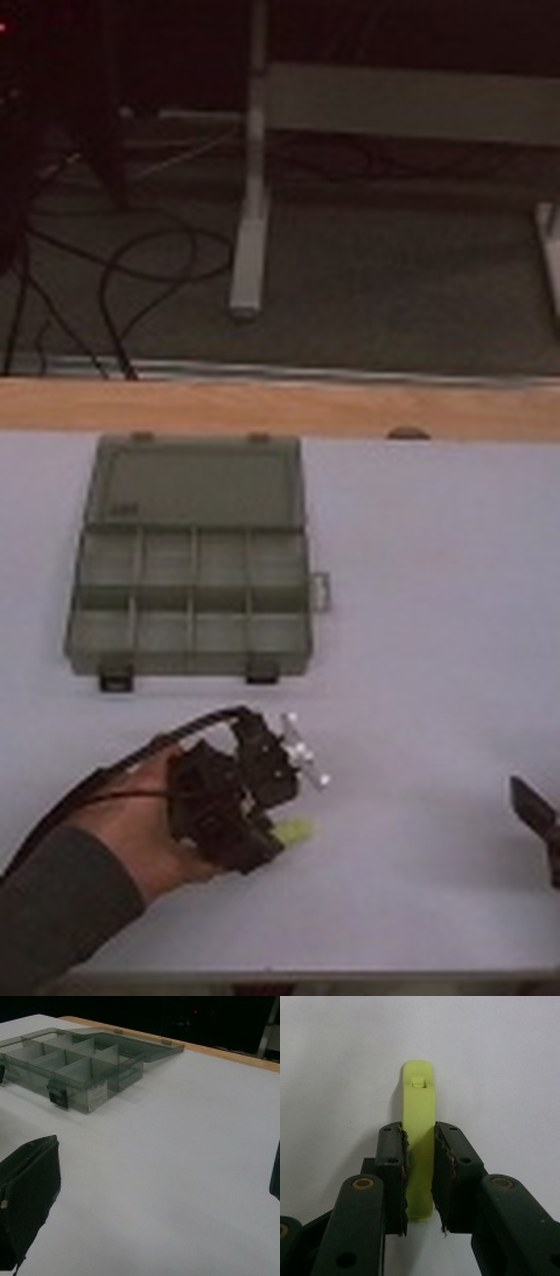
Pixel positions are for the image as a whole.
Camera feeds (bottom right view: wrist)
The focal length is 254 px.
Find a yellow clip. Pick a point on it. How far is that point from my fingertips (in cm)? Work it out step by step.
Where the fingertips would meet: at (416, 1153), depth ≈ 11.4 cm
Yellow clip: at (419, 1130), depth ≈ 8.8 cm
Ahead = object depth − fingertip depth = 8.8 − 11.4 = -2.6 cm
Right of the fingertips ≈ -0.1 cm
Down from the fingertips ≈ -0.9 cm
Distance = √(ahead² + right² + down²) = √((-2.6)² + (-0.1)² + (-0.9)²) = 2.8 cm
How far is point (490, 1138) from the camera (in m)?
0.11
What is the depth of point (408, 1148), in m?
0.09
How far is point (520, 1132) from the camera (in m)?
0.12
